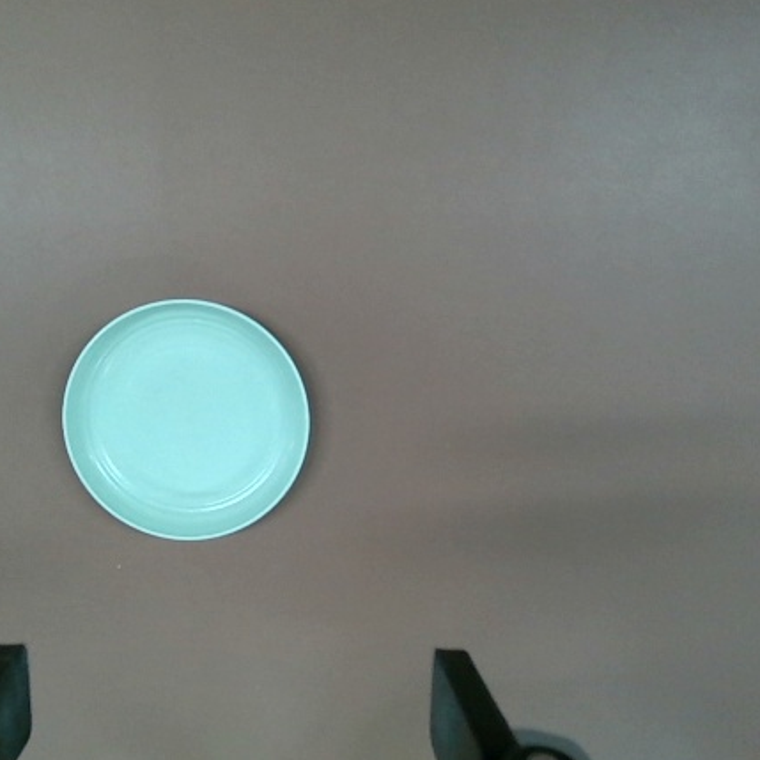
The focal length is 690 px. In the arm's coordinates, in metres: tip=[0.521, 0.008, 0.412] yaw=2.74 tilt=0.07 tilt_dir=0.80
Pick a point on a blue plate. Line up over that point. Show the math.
Blue plate: at (185, 408)
Going straight down, the gripper lands at: (276, 400)
Error right in the picture ≈ -0.076 m
Error up in the picture ≈ -0.007 m
Picture right, in the arm's axes = (cos(yaw), sin(yaw)) = (cos(2.74), sin(2.74)) = (-0.920, 0.391)
Picture up, in the arm's axes = (-sin(yaw), cos(yaw)) = (-0.391, -0.920)
Move = error right × picture right + error up × picture up = -0.076 × (-0.920, 0.391) + (-0.007) × (-0.391, -0.920) = (0.073, -0.023) m
New position = tip + move = (0.521, 0.008) + (0.073, -0.023) = (0.594, -0.015) m
Distance to move = √(0.073² + (-0.023)²) = 0.077 m
Lined up already (within 0.02 m)? 0.077 ≥ 0.02, so no
